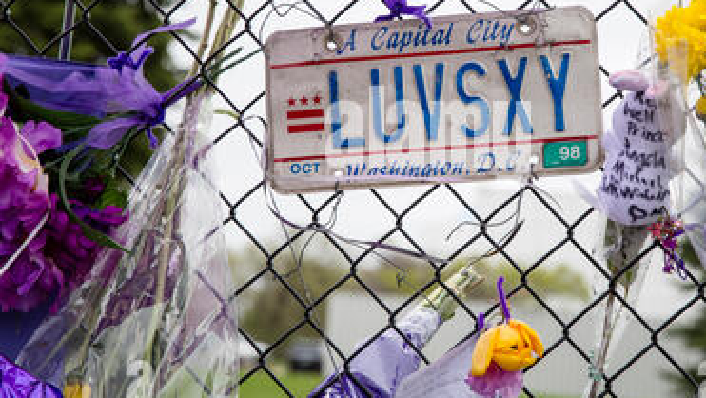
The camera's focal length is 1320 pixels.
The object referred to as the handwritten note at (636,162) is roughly 0.1 metres long.
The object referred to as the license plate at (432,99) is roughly 0.3 metres long.
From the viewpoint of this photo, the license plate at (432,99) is 1.2 metres away.
